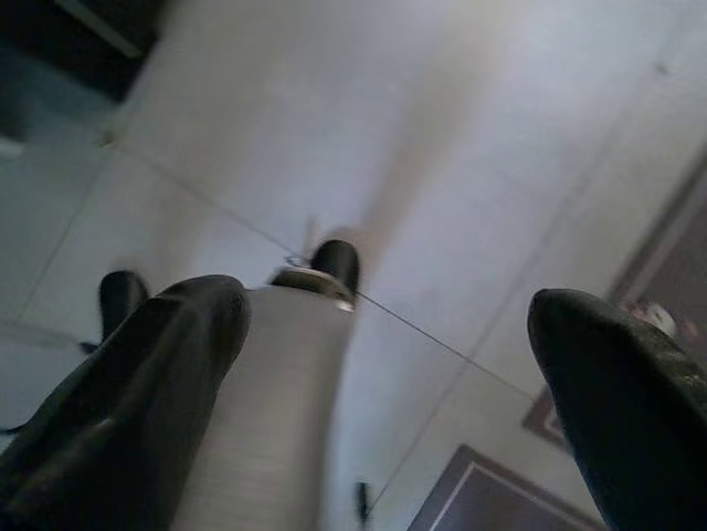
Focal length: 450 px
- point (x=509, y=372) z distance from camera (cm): 63
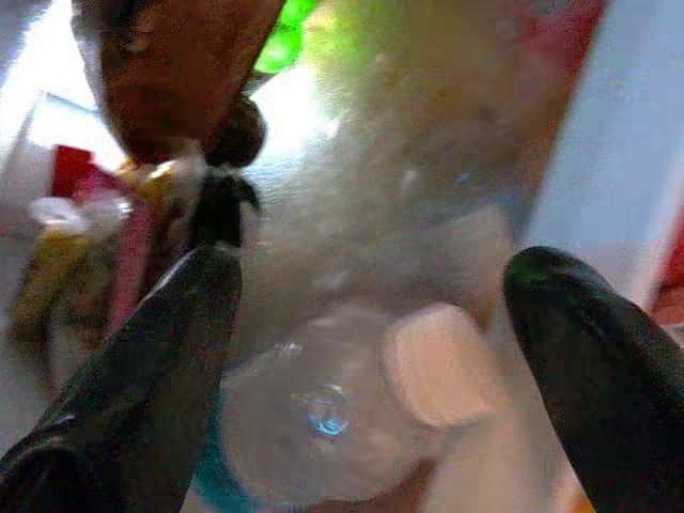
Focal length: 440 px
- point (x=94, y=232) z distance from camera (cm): 34
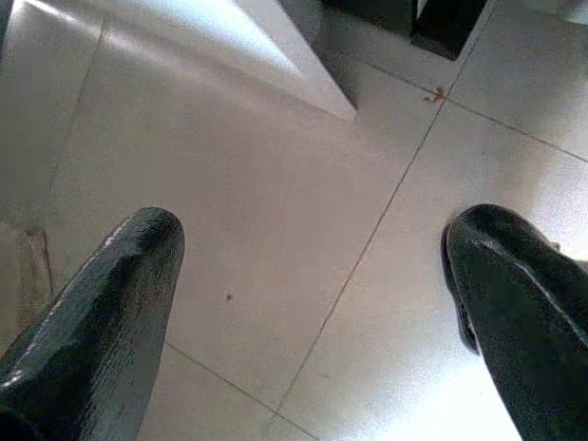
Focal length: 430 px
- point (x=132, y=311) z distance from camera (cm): 7
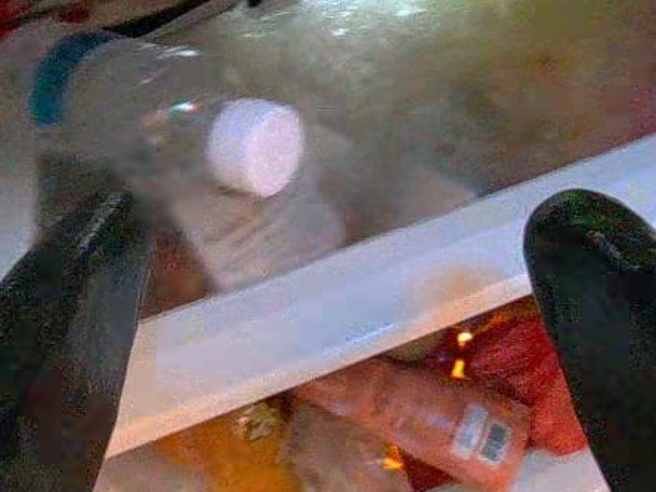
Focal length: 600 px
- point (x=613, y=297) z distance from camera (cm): 8
